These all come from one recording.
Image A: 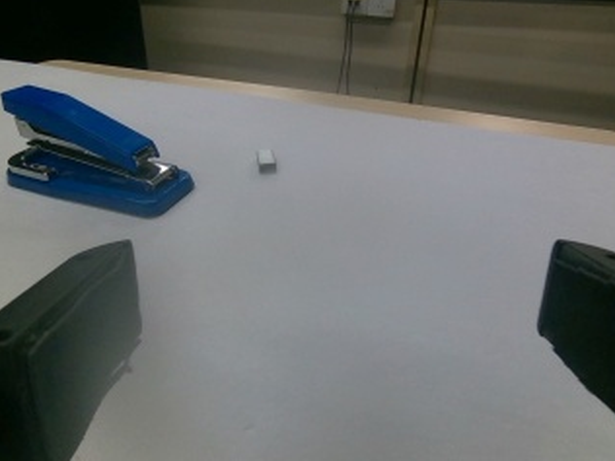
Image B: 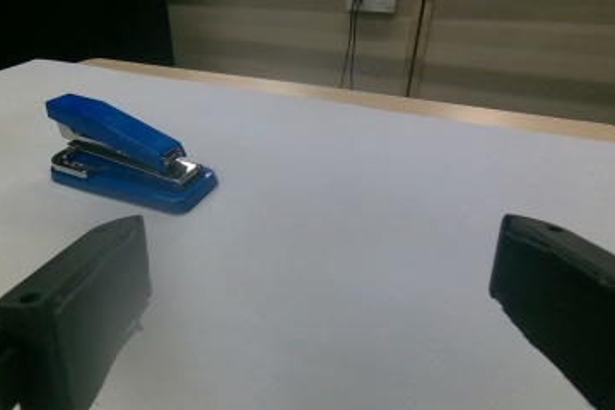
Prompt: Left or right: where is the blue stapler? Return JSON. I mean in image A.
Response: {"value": "left"}

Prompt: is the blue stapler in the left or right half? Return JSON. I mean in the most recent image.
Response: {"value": "left"}

